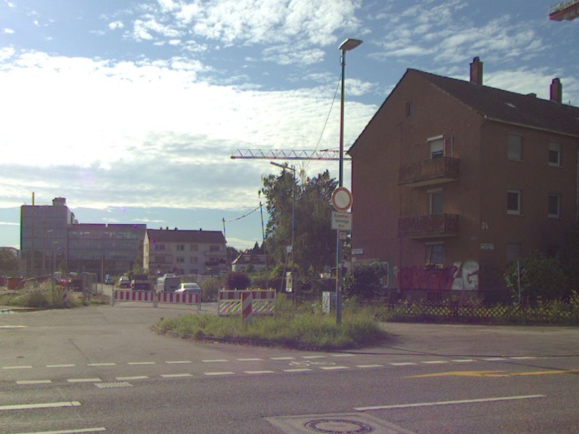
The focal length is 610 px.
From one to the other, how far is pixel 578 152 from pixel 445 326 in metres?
24.3

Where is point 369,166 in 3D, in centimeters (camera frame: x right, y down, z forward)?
(469, -290, 3936)

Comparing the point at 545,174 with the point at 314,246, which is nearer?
the point at 545,174

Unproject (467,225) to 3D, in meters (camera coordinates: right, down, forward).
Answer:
(8.89, 0.52, 33.43)

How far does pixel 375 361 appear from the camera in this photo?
37.4 feet

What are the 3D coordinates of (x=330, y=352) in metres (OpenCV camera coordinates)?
(0.79, 2.68, 12.67)

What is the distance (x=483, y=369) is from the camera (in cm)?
1058

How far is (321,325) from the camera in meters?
15.3

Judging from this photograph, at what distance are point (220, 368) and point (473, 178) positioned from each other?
25892 millimetres

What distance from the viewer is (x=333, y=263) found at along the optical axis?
199 ft

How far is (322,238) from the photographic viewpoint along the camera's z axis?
58874 millimetres

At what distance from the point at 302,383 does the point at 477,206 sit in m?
26.5

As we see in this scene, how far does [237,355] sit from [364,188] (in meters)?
28.4

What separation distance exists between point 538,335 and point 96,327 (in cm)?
1216

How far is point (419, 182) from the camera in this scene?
118 ft

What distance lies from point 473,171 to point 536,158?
4956 millimetres

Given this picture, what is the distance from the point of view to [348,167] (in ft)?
134

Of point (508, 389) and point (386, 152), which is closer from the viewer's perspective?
point (508, 389)

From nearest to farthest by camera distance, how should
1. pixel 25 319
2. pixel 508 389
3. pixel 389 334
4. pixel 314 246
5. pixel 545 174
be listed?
pixel 508 389 → pixel 389 334 → pixel 25 319 → pixel 545 174 → pixel 314 246

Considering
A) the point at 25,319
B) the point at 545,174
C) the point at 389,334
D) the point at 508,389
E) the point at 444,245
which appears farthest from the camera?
the point at 545,174

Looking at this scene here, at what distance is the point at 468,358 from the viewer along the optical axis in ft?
39.2

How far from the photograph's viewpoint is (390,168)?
37995 millimetres

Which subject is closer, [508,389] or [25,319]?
[508,389]
